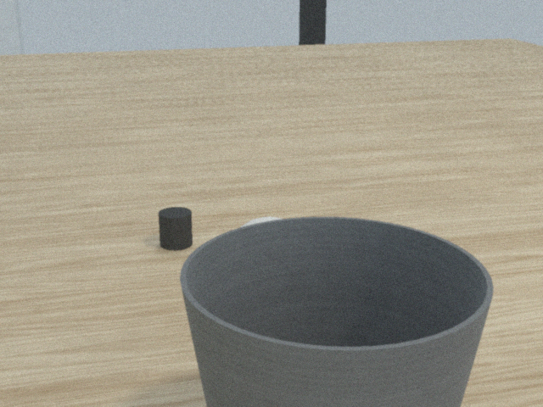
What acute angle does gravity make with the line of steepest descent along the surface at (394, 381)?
Around 8°.
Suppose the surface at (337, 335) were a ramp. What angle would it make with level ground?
Around 81°.
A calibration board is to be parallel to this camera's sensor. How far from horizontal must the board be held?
Around 70°.
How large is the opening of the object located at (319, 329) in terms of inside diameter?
Around 3 inches.
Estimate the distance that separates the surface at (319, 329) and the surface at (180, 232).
Around 6 inches.
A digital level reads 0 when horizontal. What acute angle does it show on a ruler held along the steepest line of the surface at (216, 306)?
Around 81°.
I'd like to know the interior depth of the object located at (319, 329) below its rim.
Around 2 inches.
